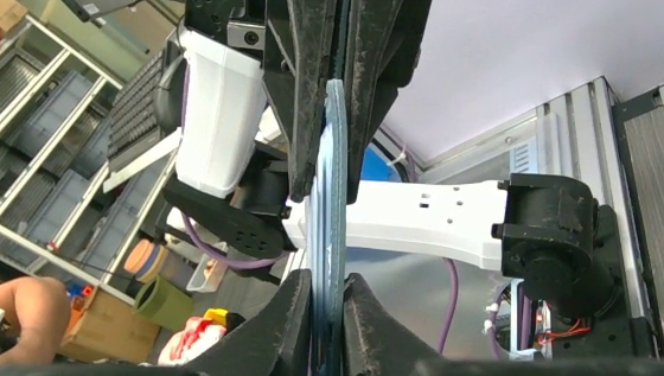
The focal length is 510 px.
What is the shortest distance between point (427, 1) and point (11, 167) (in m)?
4.01

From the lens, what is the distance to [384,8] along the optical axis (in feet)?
0.51

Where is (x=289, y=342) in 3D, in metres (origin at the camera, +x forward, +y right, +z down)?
(0.089, -0.007, 0.027)

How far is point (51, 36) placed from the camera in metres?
3.87

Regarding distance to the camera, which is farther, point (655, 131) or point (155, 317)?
point (155, 317)

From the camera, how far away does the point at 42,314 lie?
3.219 feet

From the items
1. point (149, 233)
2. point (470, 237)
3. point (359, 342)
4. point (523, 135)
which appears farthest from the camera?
point (149, 233)

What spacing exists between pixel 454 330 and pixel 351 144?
480mm

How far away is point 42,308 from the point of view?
3.240 ft

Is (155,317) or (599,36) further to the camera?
(155,317)

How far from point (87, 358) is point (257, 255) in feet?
10.41

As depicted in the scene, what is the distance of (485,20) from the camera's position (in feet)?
2.08

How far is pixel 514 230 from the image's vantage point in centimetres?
38.9

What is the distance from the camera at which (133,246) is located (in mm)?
3582

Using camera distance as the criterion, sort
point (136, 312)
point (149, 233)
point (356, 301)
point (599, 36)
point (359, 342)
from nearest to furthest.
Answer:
point (359, 342) → point (356, 301) → point (599, 36) → point (136, 312) → point (149, 233)

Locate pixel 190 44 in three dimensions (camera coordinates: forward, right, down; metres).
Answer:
(0.335, -0.091, -0.092)

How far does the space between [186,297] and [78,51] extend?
7.055ft

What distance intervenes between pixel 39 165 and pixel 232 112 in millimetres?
3710

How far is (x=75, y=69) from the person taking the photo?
400.3 cm

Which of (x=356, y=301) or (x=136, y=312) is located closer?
(x=356, y=301)

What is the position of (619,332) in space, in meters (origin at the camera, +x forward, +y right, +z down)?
(0.425, 0.245, 0.123)

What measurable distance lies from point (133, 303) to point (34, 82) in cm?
176.6

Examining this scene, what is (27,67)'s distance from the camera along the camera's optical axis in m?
3.84
